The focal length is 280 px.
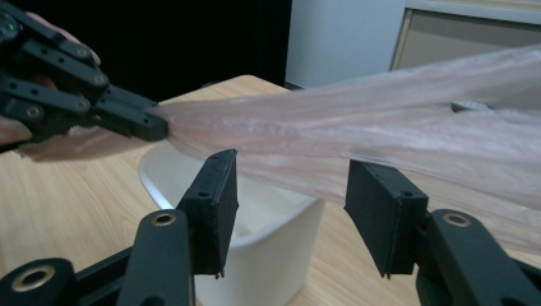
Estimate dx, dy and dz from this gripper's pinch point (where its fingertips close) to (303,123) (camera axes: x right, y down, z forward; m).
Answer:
(0.006, -0.020, 0.012)

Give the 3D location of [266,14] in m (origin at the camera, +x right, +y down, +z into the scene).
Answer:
(-0.022, -0.799, 1.597)

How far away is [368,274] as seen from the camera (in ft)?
0.989

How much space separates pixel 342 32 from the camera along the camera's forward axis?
1599 millimetres

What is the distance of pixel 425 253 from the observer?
68 millimetres

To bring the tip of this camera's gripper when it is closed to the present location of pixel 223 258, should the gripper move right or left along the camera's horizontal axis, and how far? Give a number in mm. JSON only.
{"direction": "left", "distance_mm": 22}

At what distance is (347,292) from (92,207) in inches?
13.45

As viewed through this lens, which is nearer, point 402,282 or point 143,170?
point 143,170

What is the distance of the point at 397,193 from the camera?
7.3 centimetres

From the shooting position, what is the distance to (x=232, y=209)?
9.0 centimetres

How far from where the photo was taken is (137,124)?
0.165m

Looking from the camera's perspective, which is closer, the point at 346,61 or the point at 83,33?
the point at 83,33

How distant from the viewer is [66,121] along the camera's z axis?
0.539 ft

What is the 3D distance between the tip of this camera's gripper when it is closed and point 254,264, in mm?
87

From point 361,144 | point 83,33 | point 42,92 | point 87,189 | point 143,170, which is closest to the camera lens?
point 361,144

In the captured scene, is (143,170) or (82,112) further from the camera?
(143,170)

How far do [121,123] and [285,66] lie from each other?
5.882 feet

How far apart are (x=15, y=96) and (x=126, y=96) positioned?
0.055 meters

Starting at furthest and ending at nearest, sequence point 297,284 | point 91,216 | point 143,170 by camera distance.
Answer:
point 91,216
point 297,284
point 143,170

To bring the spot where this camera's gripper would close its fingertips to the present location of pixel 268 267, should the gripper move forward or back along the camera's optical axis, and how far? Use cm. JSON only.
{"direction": "forward", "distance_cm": 7.4}

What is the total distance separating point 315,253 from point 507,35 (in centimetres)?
136.9

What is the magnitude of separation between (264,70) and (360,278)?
162.1 cm

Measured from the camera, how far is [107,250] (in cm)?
32.1

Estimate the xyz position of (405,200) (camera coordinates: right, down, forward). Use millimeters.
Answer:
(34, 12, 70)

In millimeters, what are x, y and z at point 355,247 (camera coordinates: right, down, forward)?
(102, 113, 329)

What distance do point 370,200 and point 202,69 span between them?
4.958 ft

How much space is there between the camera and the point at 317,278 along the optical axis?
0.297 meters
